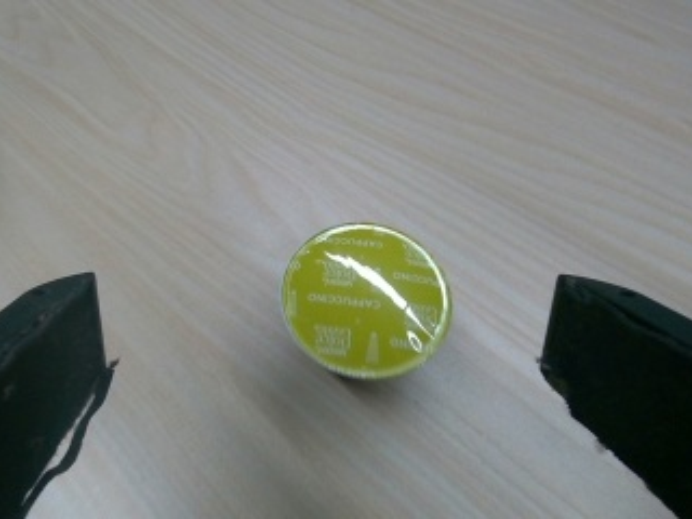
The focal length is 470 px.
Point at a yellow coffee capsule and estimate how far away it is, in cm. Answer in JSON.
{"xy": [366, 293], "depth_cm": 13.9}
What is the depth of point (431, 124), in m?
0.237
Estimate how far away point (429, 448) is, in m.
0.156
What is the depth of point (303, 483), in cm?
15.2
